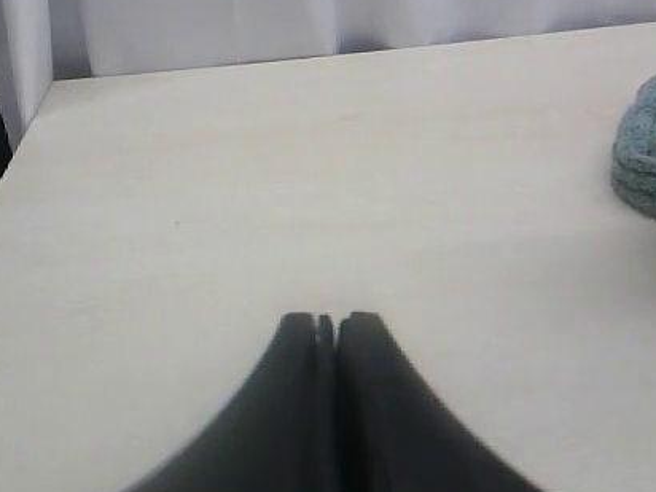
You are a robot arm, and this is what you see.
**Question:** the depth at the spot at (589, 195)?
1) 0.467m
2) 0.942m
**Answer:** 1

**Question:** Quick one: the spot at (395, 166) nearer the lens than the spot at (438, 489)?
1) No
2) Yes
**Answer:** 1

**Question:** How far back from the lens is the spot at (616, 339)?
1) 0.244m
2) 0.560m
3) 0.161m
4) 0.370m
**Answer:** 4

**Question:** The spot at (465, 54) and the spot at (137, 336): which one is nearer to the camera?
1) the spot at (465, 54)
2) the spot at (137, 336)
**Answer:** 2

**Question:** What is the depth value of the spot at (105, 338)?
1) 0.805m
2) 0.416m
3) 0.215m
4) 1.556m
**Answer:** 2

